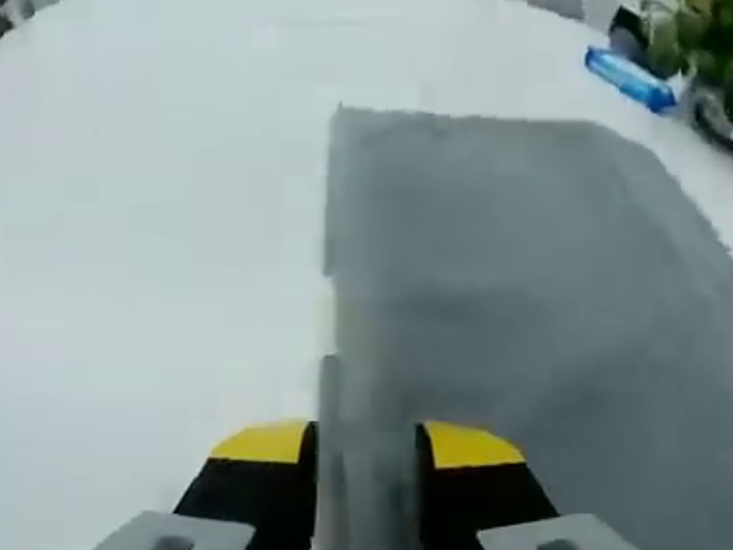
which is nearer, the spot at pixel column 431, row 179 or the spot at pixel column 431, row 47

The spot at pixel column 431, row 179.

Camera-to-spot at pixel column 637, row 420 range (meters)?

0.161 m.

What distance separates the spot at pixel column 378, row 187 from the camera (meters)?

0.233 m.

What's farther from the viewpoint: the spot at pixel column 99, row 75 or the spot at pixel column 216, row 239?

The spot at pixel column 99, row 75.

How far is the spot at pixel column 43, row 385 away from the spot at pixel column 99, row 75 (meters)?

0.307 m.

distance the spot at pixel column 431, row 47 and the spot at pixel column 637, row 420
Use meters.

0.440 m.

